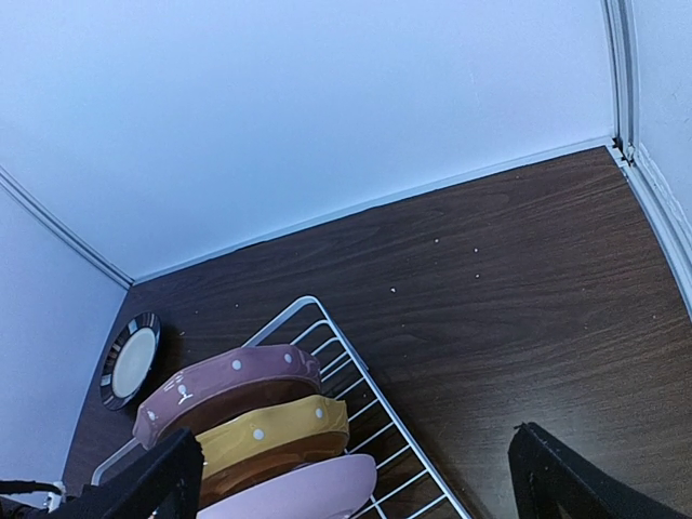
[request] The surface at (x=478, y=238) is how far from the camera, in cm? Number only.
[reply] 44
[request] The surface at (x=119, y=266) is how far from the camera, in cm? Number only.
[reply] 87
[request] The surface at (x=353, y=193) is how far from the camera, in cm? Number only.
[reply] 59
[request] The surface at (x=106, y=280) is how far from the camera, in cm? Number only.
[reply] 86
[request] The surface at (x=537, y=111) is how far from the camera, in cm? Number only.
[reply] 43
